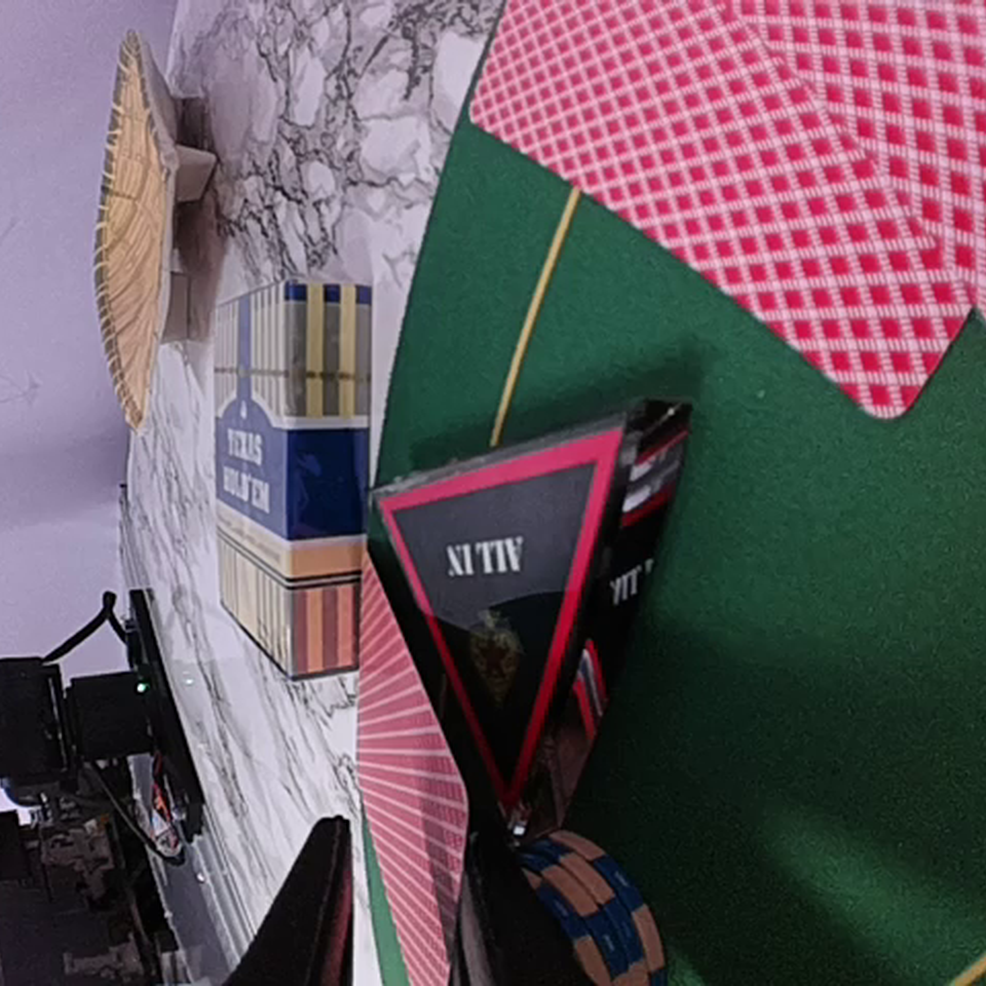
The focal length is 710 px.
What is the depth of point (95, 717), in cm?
44.1
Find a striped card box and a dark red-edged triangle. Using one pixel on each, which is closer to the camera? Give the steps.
Striped card box: pixel (292, 381), depth ≈ 14.8 cm
Dark red-edged triangle: pixel (543, 494), depth ≈ 8.8 cm
Compare the depths: 8.8 < 14.8
Closer to the camera: dark red-edged triangle
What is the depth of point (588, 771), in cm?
9.6
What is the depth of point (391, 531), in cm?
12.5
